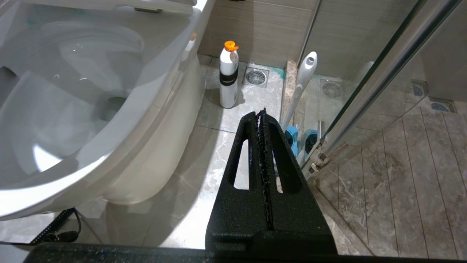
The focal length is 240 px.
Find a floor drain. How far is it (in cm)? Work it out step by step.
Location: (255, 77)
Edge pixels: (244, 74), (267, 79)
Size in pixels = sqrt((267 - 244)**2 + (79 - 74)**2) = 24 px
Real size ~ 9.8 cm
Distance from the camera = focal length * real size / size in pixels = 240 * 9.8 / 24 = 98.0 cm
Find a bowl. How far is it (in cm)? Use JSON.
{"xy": [72, 91], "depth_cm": 58.0}
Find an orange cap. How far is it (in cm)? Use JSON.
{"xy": [230, 46], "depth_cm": 68.0}
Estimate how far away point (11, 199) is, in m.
0.313
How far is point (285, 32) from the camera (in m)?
0.871
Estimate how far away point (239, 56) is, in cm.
101.2
